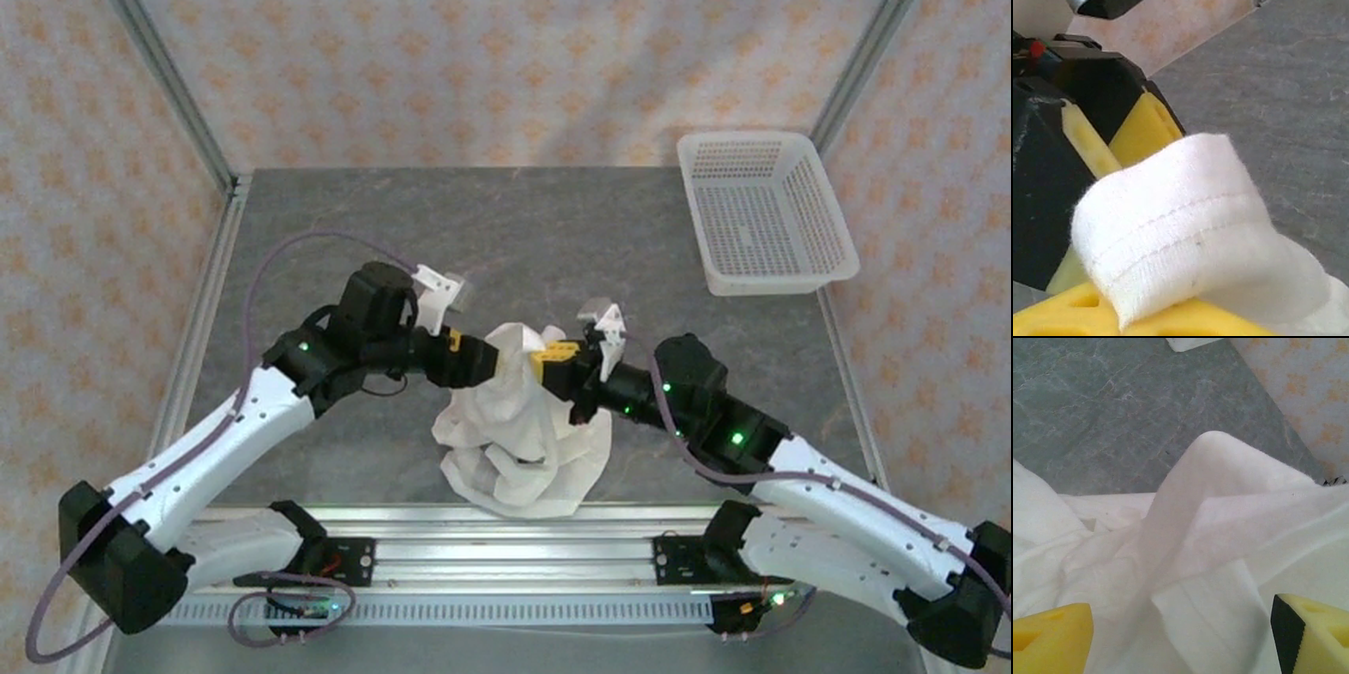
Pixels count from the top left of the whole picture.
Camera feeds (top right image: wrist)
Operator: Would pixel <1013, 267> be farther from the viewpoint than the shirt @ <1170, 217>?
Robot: Yep.
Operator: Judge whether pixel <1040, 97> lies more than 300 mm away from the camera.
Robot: Nope.
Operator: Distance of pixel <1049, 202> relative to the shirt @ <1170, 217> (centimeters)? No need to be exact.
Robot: 7 cm.
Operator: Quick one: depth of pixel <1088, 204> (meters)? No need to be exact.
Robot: 0.09 m.
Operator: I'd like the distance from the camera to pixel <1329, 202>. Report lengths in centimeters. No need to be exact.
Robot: 47 cm.
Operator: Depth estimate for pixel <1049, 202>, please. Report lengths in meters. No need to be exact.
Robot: 0.14 m.
